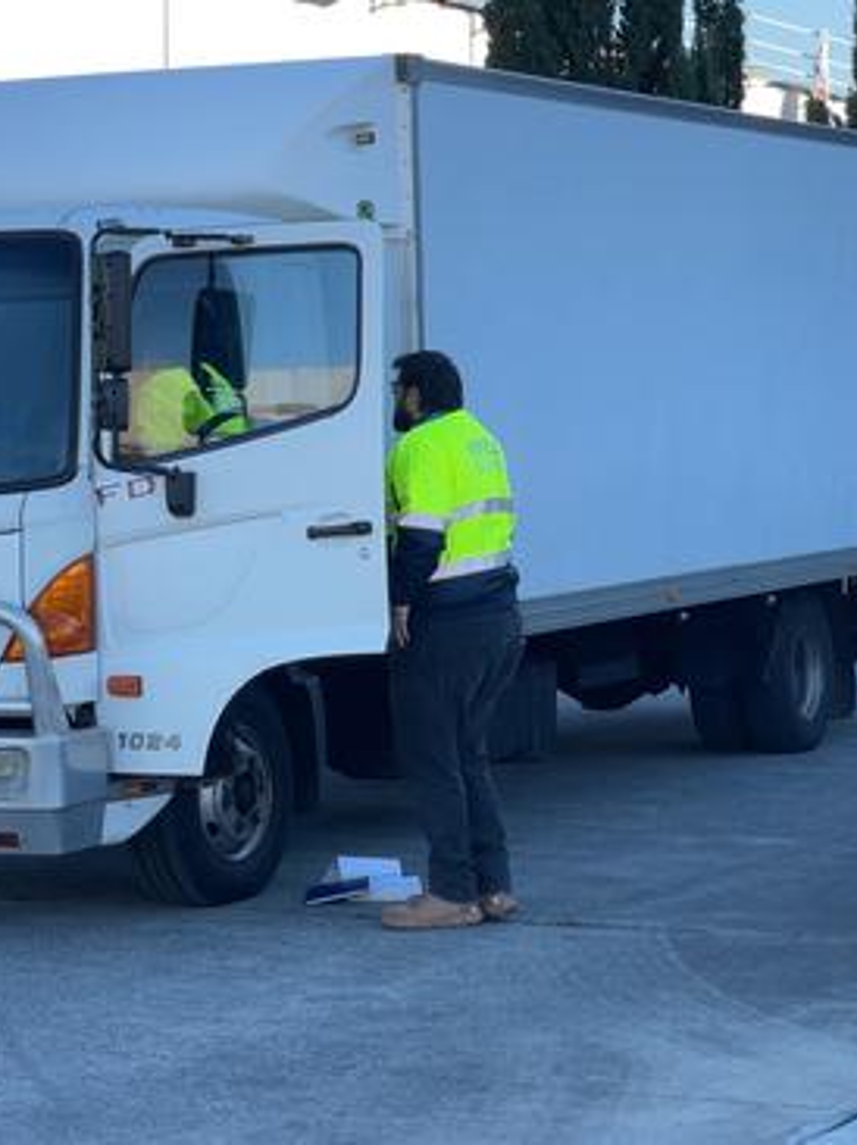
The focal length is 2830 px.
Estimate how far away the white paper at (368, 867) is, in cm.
1092.6
